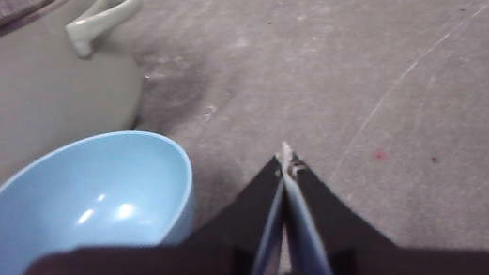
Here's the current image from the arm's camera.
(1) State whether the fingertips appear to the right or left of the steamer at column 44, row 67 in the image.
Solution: right
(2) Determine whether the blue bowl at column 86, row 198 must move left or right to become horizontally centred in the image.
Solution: right
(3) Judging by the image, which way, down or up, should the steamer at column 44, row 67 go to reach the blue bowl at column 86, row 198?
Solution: down
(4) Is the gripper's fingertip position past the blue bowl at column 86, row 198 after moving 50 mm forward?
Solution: no
